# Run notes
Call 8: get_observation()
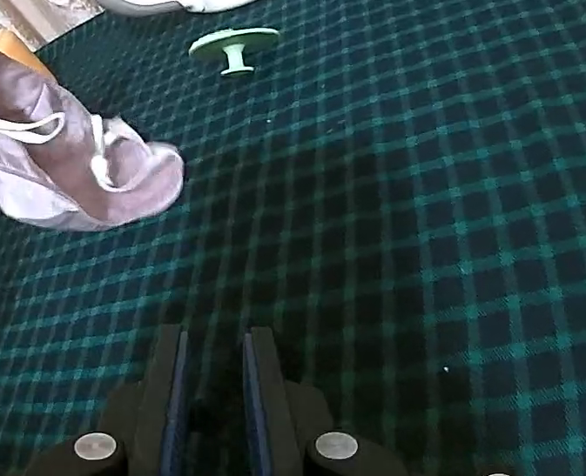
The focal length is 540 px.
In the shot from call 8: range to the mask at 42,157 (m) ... 0.20
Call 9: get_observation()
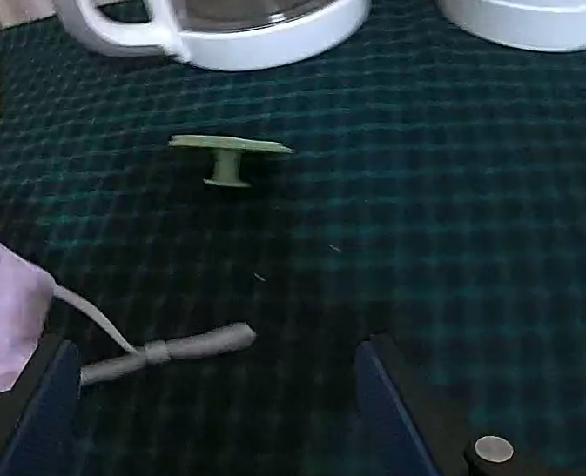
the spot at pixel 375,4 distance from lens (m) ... 0.35
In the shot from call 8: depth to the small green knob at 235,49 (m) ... 0.31
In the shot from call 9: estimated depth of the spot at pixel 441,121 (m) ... 0.27
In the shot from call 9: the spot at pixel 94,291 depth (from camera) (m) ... 0.24
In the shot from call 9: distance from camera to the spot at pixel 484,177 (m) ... 0.24
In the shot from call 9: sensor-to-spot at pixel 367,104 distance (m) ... 0.29
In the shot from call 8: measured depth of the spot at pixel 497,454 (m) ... 0.14
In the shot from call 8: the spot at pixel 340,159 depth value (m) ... 0.24
